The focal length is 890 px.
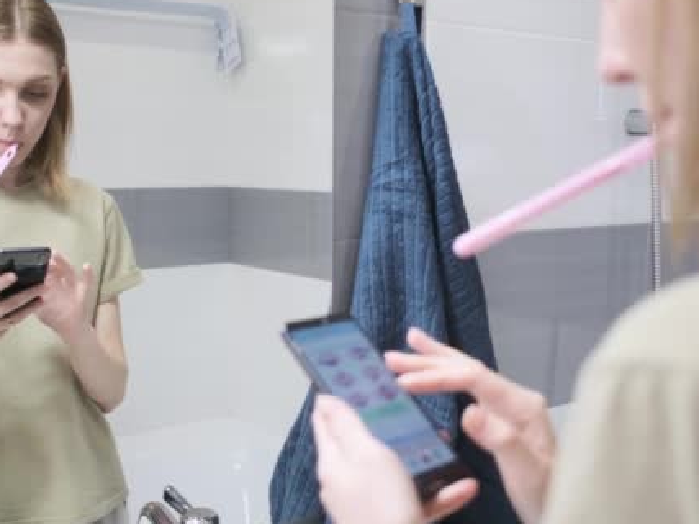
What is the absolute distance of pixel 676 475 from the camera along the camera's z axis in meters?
0.31

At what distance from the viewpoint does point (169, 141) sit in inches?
39.5

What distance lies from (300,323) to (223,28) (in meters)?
0.46

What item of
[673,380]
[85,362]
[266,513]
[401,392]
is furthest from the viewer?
[266,513]

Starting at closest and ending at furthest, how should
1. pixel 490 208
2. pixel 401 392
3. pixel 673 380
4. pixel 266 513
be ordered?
pixel 673 380 < pixel 401 392 < pixel 266 513 < pixel 490 208

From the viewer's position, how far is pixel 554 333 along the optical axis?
4.72ft

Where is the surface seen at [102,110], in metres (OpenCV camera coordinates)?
(-0.27, -0.16, 0.95)

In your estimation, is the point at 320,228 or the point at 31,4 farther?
the point at 320,228

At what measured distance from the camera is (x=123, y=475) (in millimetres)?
989

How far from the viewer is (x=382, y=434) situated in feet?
2.33

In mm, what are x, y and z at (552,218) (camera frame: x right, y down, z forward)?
(321, -69, 1433)

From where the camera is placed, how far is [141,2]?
0.98 m

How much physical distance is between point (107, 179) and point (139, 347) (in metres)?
0.19

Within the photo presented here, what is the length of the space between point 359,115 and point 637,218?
63 cm

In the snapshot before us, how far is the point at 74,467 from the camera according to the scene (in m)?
0.94

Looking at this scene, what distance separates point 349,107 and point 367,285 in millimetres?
234

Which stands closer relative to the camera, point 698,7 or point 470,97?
point 698,7

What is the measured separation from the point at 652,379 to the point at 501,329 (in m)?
1.05

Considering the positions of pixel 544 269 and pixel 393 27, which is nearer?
pixel 393 27

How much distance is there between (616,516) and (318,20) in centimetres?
91

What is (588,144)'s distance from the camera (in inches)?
57.4

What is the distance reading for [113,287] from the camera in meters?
0.97

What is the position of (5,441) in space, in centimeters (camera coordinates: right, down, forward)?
(-35, 18, 89)
